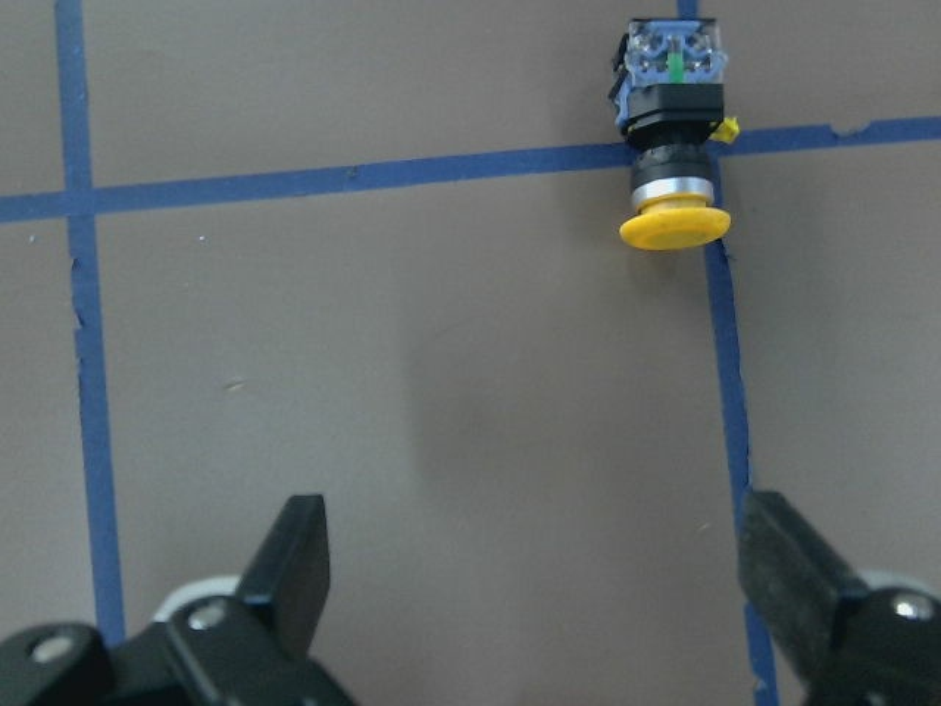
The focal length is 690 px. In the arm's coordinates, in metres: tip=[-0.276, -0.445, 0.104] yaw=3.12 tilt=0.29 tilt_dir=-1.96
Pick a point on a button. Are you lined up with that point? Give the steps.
Button: pixel (674, 146)
Spot straight below the gripper: (491, 471)
Gap right in the image: about 0.064 m
Gap up in the image: about 0.114 m
Image right, in the arm's axes = (cos(yaw), sin(yaw)) = (cos(3.12), sin(3.12)) = (-1.000, 0.022)
Image up, in the arm's axes = (-sin(yaw), cos(yaw)) = (-0.022, -1.000)
Move = gap right * image right + gap up * image up = 0.064 * (-1.000, 0.022) + 0.114 * (-0.022, -1.000) = (-0.067, -0.113) m
Goal = tip + move = (-0.276, -0.445) + (-0.067, -0.113) = (-0.343, -0.558) m
Length of the move = sqrt((-0.067)^2 + (-0.113)^2) = 0.131 m
Lined up (within 0.02 m)? 0.131 >= 0.02, so no
